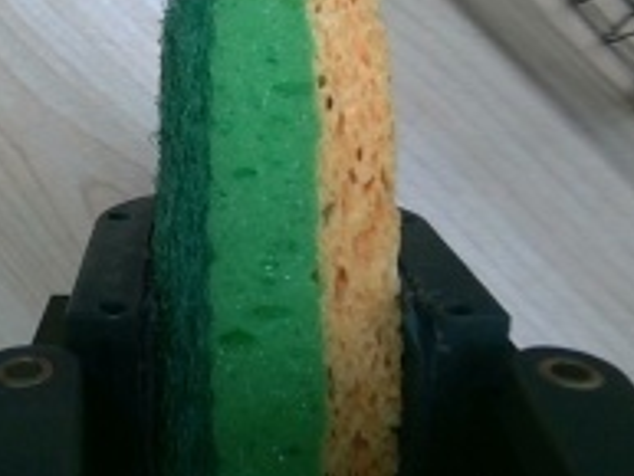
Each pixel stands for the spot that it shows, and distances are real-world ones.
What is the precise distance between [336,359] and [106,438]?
1.06 inches

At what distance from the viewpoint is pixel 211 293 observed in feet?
0.24

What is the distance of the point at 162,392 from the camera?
7.9 centimetres

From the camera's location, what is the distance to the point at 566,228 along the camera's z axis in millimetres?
198

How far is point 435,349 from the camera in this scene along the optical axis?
7.8cm

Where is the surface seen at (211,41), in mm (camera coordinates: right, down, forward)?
(-11, -21, 75)

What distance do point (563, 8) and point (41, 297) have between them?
0.515ft

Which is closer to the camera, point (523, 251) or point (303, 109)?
point (303, 109)

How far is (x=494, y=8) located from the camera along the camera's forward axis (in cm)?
19.5

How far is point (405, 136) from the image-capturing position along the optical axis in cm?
19.2

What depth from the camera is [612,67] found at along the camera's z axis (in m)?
0.20

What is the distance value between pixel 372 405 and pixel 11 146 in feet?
0.46

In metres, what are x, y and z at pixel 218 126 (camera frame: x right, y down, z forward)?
(-0.010, -0.012, 0.073)

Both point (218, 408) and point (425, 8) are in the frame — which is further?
point (425, 8)

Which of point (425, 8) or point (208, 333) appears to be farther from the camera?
point (425, 8)

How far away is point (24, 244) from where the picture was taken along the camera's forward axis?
0.18 m
